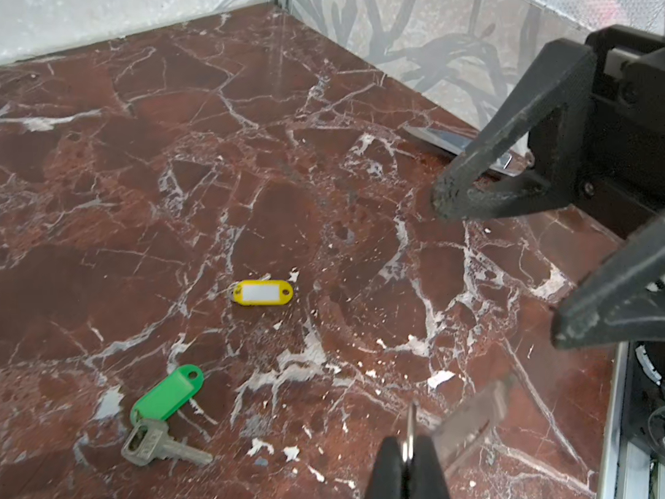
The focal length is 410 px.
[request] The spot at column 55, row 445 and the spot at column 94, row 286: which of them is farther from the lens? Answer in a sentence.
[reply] My answer is the spot at column 94, row 286.
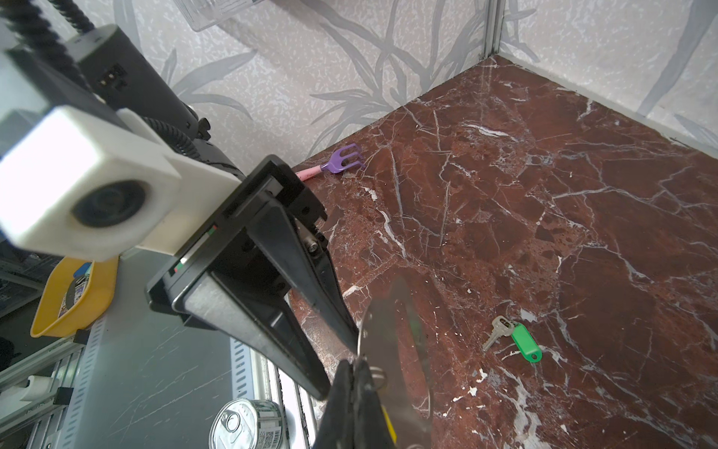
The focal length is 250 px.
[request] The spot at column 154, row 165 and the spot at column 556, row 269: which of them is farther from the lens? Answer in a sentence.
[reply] My answer is the spot at column 556, row 269.
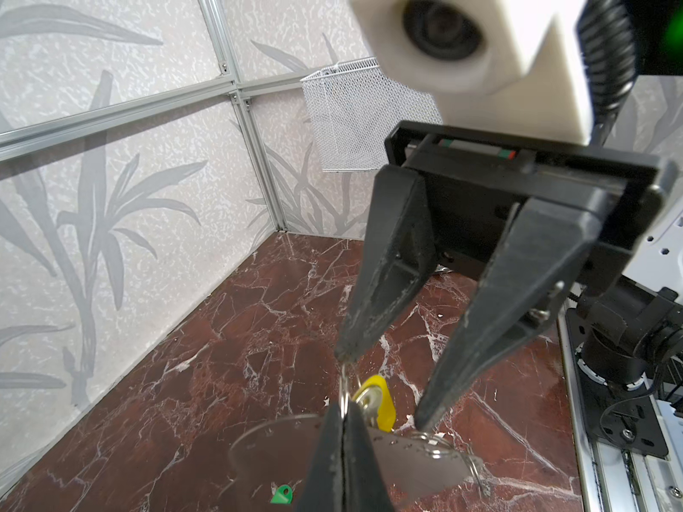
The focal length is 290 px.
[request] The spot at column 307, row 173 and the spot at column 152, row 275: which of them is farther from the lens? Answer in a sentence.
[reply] My answer is the spot at column 307, row 173.
